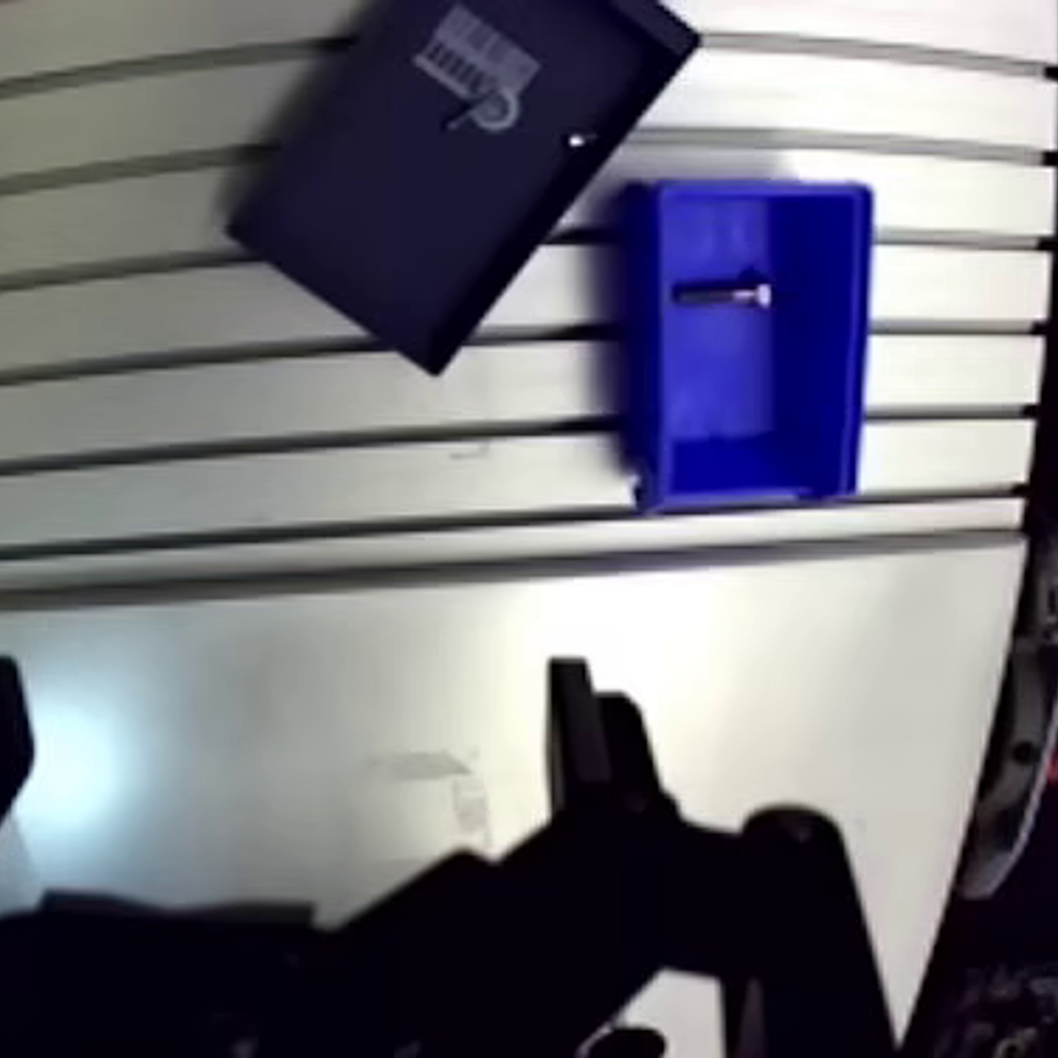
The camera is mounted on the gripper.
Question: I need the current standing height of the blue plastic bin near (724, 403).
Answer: 7.4 cm

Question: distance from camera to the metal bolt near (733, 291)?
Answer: 52.7 cm

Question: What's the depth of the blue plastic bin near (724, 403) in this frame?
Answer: 55.7 cm

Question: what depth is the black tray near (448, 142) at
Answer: 48.9 cm

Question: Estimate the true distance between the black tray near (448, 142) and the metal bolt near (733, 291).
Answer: 16.2 cm

